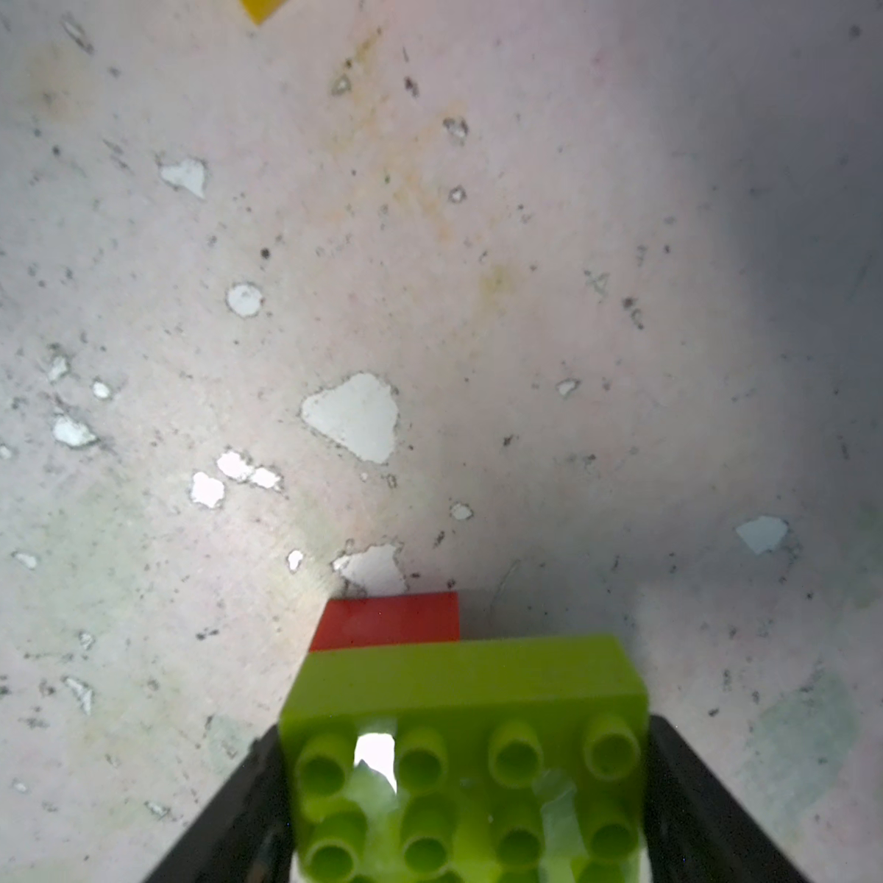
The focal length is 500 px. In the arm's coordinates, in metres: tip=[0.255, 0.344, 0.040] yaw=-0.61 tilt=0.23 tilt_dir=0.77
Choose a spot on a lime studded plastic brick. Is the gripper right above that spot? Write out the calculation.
Lime studded plastic brick: at (463, 756)
Going straight down, the gripper lands at: (457, 738)
Error right in the picture ≈ 0.000 m
Error up in the picture ≈ 0.007 m, after correcting for the viewing angle (in raw pixels, the point is below the landing spot)
Picture right, in the arm's axes = (cos(yaw), sin(yaw)) = (cos(-0.61), sin(-0.61)) = (0.820, -0.573)
Picture up, in the arm's axes = (-sin(yaw), cos(yaw)) = (0.573, 0.820)
Move = error right × picture right + error up × picture up = 0.000 × (0.820, -0.573) + 0.007 × (0.573, 0.820) = (0.004, 0.006) m
Goal = tip + move = (0.255, 0.344) + (0.004, 0.006) = (0.259, 0.350) m
Length of the move = √(0.004² + 0.006²) = 0.007 m
Lined up (within 0.02 m)? 0.007 < 0.02, so yes
